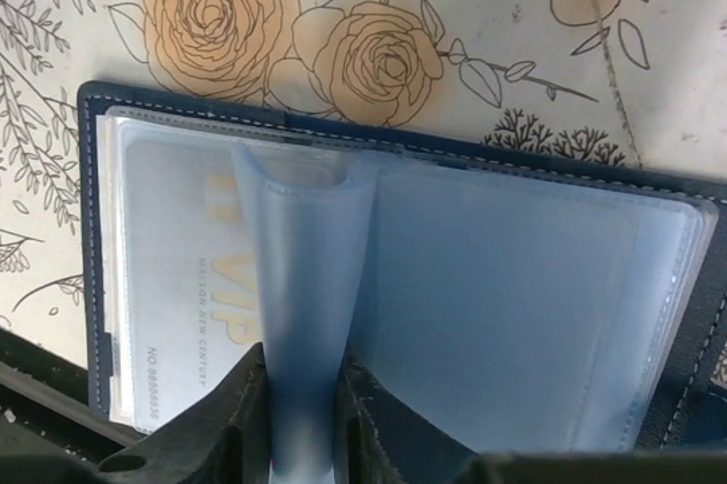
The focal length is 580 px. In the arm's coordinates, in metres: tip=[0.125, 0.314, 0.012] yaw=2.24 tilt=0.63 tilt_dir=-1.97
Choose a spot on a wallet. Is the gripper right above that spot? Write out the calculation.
Wallet: pixel (526, 279)
Where the gripper would land: (312, 343)
Error right in the picture ≈ 0.052 m
Error up in the picture ≈ 0.027 m
Picture right, in the arm's axes = (cos(yaw), sin(yaw)) = (cos(2.24), sin(2.24)) = (-0.620, 0.784)
Picture up, in the arm's axes = (-sin(yaw), cos(yaw)) = (-0.784, -0.620)
Move = error right × picture right + error up × picture up = 0.052 × (-0.620, 0.784) + 0.027 × (-0.784, -0.620) = (-0.053, 0.024) m
New position = tip + move = (0.125, 0.314) + (-0.053, 0.024) = (0.072, 0.338) m
Length of the move = √((-0.053)² + 0.024²) = 0.058 m
Lined up (within 0.02 m)? 0.058 ≥ 0.02, so no
